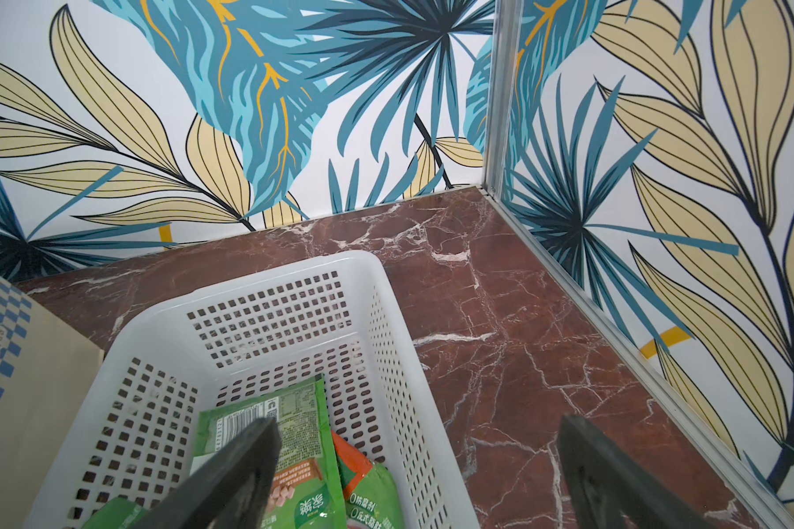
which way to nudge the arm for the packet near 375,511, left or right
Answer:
left
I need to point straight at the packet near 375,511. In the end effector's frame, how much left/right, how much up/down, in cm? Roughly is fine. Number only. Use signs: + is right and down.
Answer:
(-4, 20)
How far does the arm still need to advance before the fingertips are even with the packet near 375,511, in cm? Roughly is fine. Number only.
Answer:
7
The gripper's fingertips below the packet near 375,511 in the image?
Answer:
no
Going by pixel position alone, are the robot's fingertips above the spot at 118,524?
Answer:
yes
